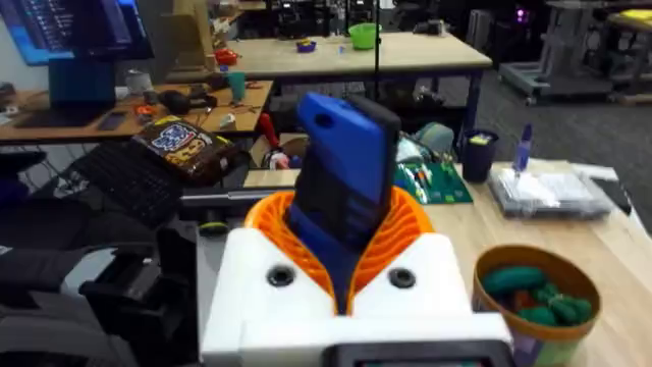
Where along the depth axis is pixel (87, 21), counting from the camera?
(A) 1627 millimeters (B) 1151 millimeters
A

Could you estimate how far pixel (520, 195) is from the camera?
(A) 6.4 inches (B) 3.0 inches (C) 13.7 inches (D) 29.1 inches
D

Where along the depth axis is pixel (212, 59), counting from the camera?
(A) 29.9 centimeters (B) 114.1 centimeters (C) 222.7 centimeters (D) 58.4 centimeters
C

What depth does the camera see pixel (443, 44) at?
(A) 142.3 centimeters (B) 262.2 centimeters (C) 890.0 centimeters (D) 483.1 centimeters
B

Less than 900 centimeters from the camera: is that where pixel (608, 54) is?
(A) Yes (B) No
A

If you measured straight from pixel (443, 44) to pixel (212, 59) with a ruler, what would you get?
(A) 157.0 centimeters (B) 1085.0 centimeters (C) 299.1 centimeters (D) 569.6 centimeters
A

